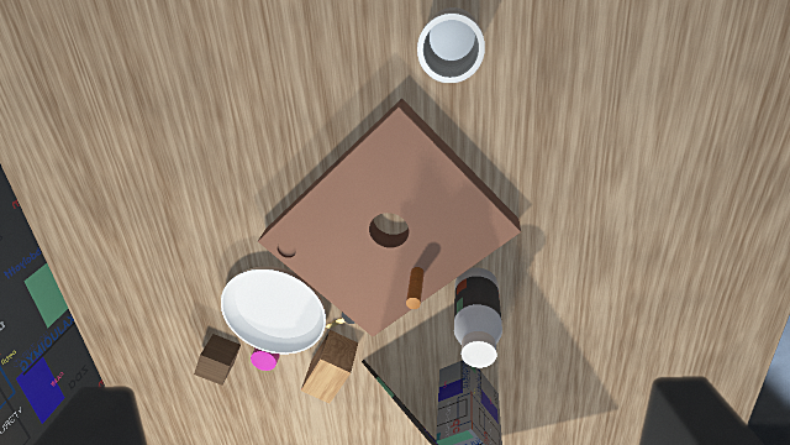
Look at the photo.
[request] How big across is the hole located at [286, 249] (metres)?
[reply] roughly 0.019 m
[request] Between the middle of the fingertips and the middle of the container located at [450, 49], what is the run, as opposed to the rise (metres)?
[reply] roughly 0.008 m
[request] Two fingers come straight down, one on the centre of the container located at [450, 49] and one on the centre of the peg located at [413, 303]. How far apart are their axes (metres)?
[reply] roughly 0.215 m
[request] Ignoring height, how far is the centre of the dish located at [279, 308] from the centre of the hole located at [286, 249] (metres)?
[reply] roughly 0.090 m
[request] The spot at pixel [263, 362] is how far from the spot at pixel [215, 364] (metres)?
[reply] roughly 0.053 m
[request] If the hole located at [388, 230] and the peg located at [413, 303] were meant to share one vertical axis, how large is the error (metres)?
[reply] roughly 0.053 m
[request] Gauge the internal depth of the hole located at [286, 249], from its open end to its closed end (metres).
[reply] roughly 0.004 m
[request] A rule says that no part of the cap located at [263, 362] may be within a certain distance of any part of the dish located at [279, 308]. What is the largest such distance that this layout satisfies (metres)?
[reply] roughly 0.007 m
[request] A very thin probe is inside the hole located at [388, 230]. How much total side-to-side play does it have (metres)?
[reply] roughly 0.038 m
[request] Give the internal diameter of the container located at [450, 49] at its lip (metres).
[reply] roughly 0.040 m
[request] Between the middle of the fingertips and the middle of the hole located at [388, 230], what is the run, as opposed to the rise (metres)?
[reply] roughly 0.168 m
